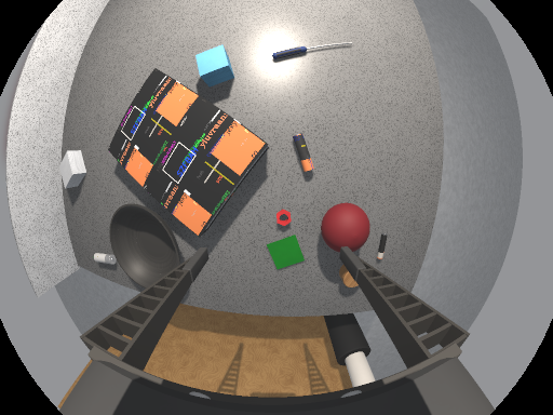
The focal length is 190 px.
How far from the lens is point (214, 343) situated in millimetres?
497

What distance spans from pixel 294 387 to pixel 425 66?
0.845 meters

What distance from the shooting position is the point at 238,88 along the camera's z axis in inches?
8.77

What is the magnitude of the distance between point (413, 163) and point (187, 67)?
1.315 ft

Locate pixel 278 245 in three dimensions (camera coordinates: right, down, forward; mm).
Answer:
(2, 57, 270)

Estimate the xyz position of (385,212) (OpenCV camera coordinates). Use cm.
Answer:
(17.5, 0.8, 26.4)

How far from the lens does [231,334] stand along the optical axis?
55.1 centimetres

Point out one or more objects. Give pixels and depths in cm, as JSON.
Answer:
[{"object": "ball", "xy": [345, 227], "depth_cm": 20.2}, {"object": "nut", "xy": [283, 222], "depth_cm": 25.8}, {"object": "tile", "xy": [285, 252], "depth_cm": 27.2}, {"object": "bowl", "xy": [143, 244], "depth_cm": 27.0}, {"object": "block", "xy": [214, 66], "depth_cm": 18.0}, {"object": "book", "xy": [185, 150], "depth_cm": 20.7}]

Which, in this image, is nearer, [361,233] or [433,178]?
[361,233]

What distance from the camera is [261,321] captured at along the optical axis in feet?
2.083

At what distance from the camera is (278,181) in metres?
0.253

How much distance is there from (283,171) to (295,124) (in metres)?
0.067

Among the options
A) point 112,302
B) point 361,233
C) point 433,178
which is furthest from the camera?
point 112,302

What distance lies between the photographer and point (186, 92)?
190mm

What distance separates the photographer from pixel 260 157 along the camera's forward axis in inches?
9.62

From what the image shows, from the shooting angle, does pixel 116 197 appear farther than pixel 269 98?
Yes

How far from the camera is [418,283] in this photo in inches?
53.75

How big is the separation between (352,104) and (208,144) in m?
0.210
